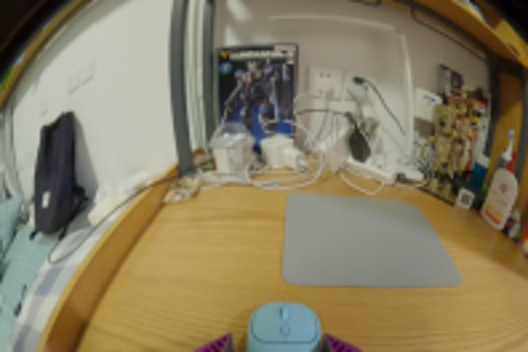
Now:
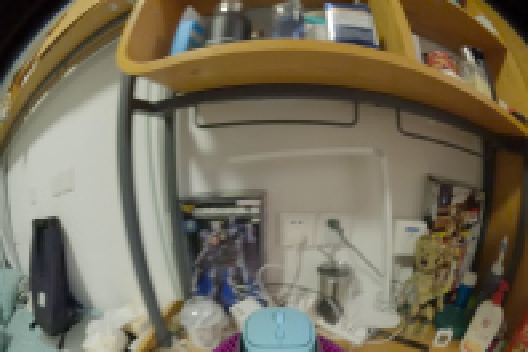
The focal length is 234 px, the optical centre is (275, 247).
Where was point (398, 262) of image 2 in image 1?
[418, 126]
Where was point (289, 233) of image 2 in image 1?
[318, 83]
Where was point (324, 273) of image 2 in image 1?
[352, 115]
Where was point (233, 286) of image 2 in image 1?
[263, 123]
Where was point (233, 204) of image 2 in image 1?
[270, 47]
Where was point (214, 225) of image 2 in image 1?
[250, 65]
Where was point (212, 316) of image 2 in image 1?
[243, 139]
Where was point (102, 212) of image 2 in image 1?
[125, 84]
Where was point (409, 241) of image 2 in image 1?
[427, 108]
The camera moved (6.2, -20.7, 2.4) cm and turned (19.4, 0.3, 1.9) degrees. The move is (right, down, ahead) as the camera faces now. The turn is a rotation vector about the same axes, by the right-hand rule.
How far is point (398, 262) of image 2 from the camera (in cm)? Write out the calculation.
Same point in image 1: (418, 126)
Lens distortion: too large to triangulate
Estimated depth ≈ 58.8 cm
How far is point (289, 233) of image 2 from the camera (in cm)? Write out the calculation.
Same point in image 1: (318, 83)
Lens distortion: too large to triangulate
Estimated depth ≈ 57.7 cm
